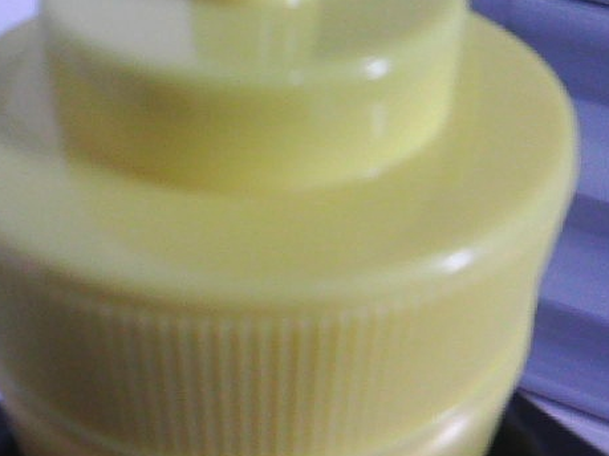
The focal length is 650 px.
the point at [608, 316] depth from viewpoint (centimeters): 90.6
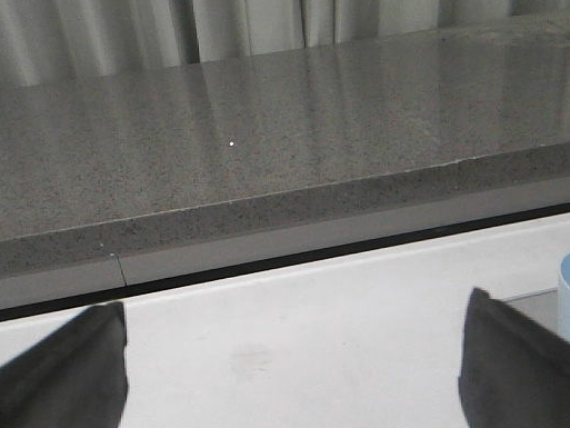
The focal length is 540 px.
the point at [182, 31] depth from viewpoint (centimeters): 107.4
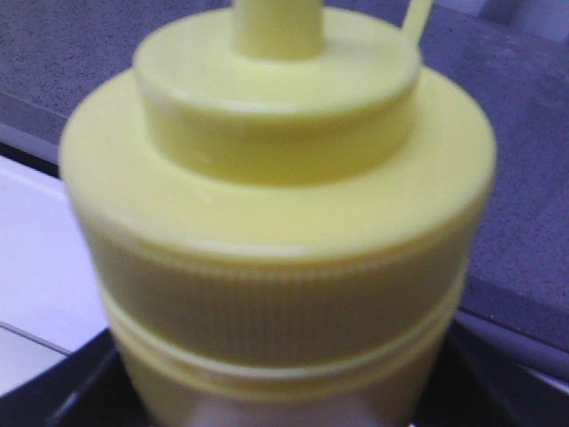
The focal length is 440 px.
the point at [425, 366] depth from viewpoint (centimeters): 7.5
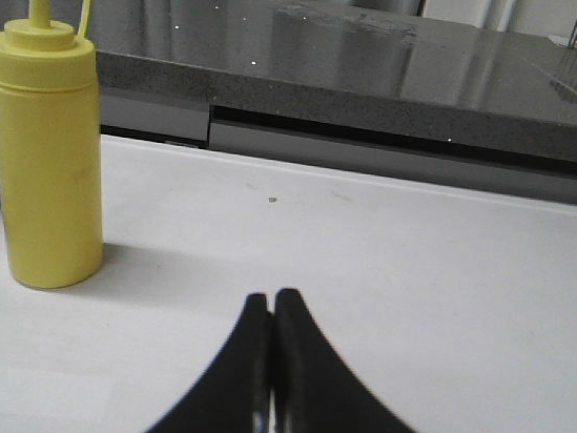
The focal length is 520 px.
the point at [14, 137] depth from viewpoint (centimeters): 29.1
